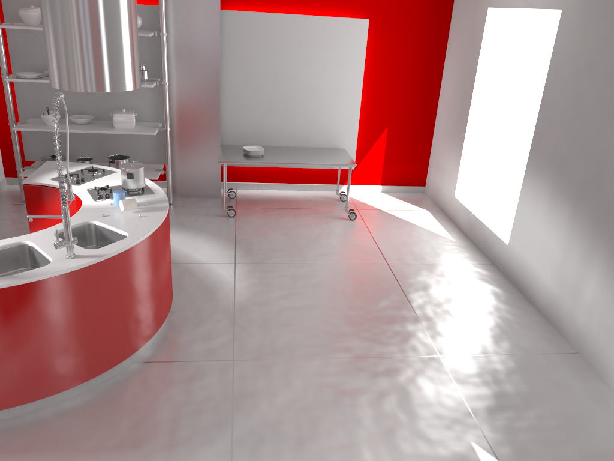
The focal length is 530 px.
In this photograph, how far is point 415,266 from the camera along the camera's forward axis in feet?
17.3

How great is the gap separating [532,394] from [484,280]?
163cm

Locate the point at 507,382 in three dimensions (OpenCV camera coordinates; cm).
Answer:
(138, 105, 367)

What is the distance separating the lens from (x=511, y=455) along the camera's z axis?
306 centimetres

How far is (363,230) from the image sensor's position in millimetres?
6037

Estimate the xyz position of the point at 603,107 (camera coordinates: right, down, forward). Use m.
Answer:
(2.12, -0.88, 3.81)

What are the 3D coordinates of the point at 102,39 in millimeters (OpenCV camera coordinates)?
(-1403, -1305, 3644)

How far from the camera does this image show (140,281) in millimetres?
3463

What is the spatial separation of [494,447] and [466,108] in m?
4.06

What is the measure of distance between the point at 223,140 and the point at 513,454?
475cm

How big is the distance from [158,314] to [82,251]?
83cm

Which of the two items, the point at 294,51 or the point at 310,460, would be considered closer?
the point at 310,460

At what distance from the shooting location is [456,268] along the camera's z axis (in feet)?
17.3

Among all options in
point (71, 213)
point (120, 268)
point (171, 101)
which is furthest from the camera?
point (171, 101)

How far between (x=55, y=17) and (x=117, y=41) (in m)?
0.41

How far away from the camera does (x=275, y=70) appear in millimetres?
6260

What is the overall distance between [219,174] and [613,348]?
4.60 m

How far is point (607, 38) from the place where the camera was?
12.4 ft

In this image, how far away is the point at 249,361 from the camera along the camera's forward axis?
3.71 meters

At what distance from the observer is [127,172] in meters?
4.05

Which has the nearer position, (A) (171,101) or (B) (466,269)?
(B) (466,269)

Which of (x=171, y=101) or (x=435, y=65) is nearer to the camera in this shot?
(x=171, y=101)

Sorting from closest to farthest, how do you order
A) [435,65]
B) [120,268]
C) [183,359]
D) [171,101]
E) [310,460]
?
[310,460] → [120,268] → [183,359] → [171,101] → [435,65]
